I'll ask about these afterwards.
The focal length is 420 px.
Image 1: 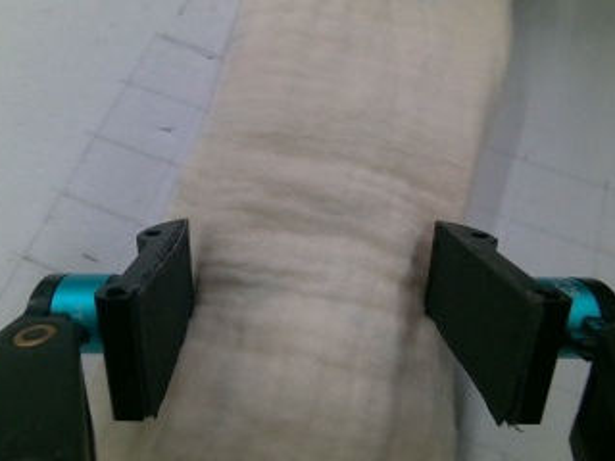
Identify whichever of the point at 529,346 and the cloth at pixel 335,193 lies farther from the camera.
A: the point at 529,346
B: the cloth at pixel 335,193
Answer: B
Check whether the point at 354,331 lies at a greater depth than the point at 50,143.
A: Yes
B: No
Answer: B
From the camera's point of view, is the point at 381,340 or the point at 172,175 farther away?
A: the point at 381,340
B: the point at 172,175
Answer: B
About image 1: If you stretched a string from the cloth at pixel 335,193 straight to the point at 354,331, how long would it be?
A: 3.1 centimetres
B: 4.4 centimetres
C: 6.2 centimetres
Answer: A
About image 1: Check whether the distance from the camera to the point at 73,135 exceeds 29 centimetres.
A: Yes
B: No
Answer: B
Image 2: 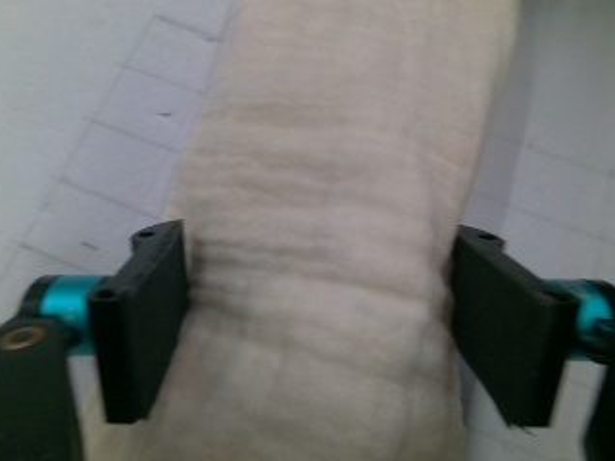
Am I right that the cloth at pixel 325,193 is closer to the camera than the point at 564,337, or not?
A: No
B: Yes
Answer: A
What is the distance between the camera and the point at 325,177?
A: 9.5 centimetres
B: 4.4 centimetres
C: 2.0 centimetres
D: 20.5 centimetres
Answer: A
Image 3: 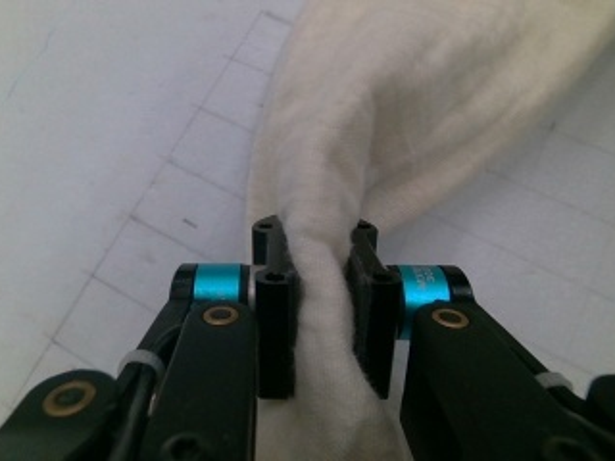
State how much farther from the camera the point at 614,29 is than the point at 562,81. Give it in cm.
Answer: 2.4 centimetres
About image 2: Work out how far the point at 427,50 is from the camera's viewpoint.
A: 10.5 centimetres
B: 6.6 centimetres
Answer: A
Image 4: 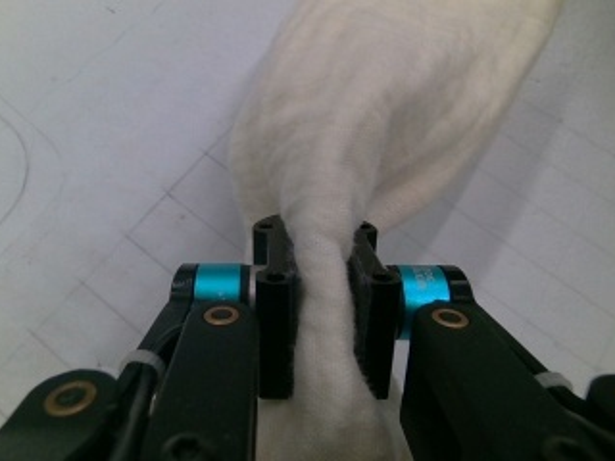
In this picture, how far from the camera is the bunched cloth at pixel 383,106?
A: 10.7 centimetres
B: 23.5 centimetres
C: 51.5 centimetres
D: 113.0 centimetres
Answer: A
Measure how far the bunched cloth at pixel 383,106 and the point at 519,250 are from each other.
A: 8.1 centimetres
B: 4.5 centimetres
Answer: A
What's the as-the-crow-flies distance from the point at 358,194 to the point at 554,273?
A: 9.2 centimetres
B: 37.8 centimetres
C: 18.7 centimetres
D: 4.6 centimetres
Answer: A
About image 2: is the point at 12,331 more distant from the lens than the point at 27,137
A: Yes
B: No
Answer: B
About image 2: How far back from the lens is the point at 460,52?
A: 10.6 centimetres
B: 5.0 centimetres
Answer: A
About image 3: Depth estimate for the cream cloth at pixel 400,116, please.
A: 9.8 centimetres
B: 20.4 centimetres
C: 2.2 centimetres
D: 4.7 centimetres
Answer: A
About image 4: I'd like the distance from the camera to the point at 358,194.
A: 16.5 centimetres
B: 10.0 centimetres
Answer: B
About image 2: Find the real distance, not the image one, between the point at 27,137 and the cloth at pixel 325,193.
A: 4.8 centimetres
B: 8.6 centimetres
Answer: B
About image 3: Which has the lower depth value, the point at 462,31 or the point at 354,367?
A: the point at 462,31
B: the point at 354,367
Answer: B
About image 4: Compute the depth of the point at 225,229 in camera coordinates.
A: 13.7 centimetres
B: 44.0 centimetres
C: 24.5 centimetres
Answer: A
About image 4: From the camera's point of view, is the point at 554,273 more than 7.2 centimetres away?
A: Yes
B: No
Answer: A
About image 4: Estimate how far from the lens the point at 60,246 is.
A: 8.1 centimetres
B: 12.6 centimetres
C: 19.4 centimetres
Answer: B
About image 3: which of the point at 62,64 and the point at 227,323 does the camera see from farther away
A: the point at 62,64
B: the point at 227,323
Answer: A
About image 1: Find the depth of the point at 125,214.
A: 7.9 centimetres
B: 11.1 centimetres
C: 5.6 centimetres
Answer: B
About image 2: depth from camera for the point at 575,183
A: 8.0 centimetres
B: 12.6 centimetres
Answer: B
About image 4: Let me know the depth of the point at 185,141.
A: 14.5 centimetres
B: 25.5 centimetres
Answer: A
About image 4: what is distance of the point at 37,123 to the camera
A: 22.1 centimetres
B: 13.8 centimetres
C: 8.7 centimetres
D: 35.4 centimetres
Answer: B
